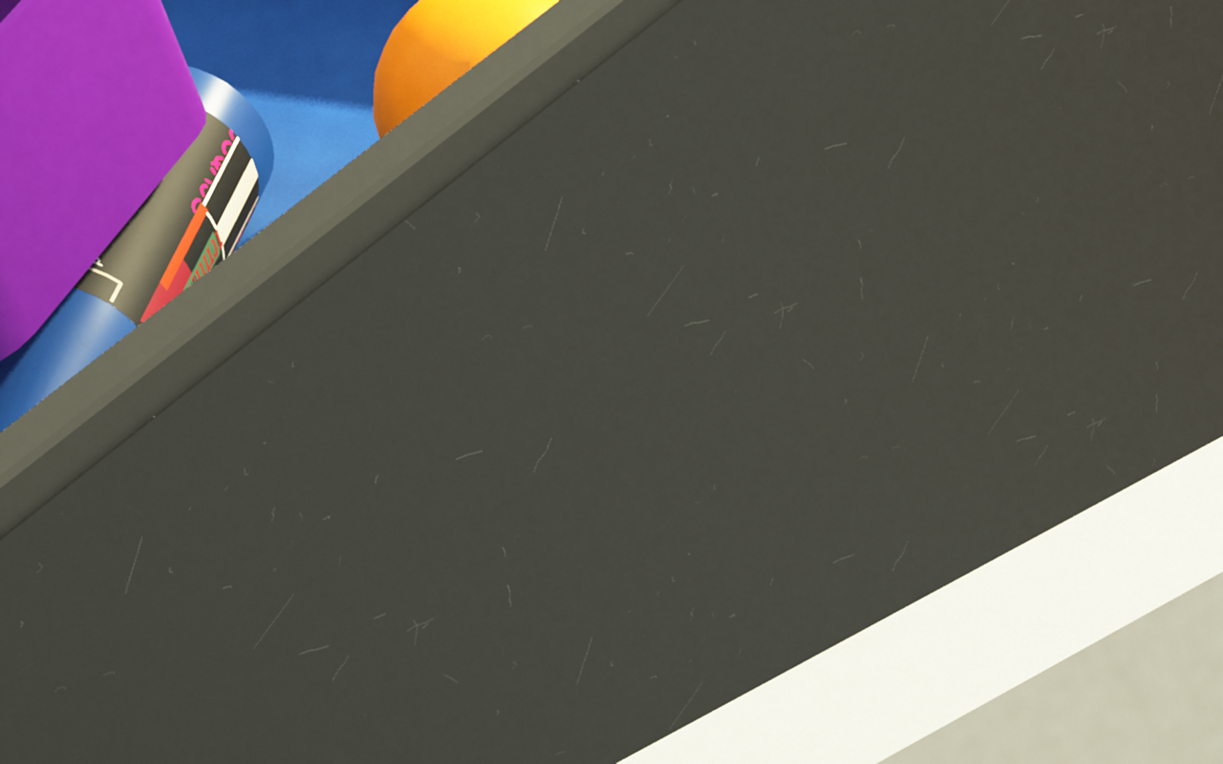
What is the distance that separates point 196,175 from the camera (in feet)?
4.652

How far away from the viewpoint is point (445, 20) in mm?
1427

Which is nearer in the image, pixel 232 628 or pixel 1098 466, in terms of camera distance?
pixel 232 628

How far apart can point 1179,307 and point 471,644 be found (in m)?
0.217

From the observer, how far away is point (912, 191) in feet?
2.729

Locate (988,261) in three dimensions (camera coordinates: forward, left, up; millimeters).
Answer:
(865, -67, 22)

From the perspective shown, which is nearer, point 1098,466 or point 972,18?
point 972,18

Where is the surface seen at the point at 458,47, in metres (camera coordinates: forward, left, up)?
(1.421, 0.045, 0.098)

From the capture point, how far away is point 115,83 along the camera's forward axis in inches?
53.75

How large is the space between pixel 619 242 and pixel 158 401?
10.7 centimetres

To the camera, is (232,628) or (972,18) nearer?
(232,628)

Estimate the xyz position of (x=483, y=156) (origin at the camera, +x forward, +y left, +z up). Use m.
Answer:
(0.721, 0.019, 0.034)

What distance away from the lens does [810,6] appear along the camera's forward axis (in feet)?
2.557

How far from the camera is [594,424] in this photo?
2.551ft

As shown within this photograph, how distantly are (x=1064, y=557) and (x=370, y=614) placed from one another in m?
0.146

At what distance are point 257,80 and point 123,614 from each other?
0.849 metres

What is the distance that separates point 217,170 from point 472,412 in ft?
2.259

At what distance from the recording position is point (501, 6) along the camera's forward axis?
142.6 centimetres

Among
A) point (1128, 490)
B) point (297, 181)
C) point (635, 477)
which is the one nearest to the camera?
point (1128, 490)

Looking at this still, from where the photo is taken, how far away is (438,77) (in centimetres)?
142.1

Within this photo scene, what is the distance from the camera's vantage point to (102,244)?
135.6cm

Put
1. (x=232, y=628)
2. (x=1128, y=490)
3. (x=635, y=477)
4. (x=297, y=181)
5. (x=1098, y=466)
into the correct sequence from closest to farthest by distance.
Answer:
(x=1128, y=490) → (x=232, y=628) → (x=635, y=477) → (x=1098, y=466) → (x=297, y=181)

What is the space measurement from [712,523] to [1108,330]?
0.413 feet
